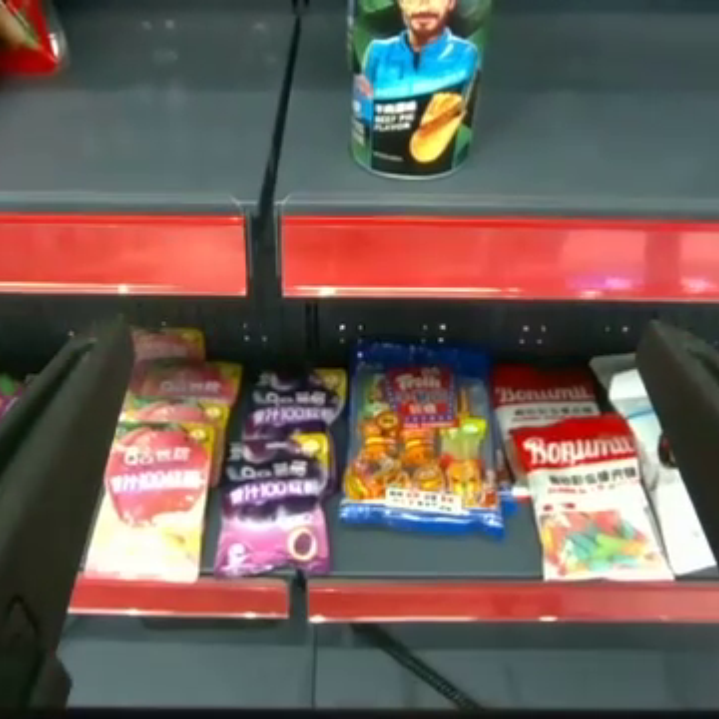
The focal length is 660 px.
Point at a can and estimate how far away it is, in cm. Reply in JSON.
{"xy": [418, 38], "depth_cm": 29.1}
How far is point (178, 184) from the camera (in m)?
0.33
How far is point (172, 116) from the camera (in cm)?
39.2
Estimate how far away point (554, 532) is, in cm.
62.8
